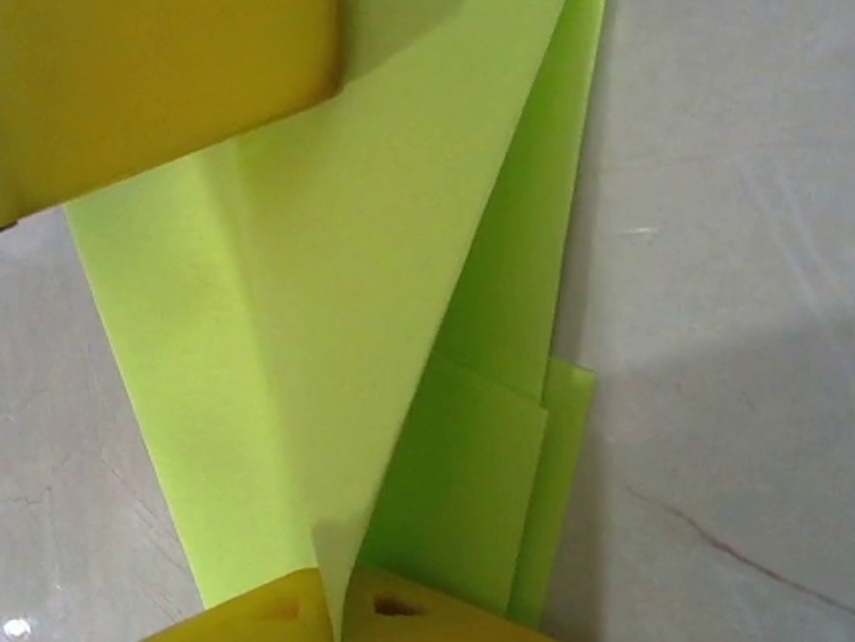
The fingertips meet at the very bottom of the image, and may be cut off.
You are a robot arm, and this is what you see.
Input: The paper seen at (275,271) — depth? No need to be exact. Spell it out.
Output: Four inches
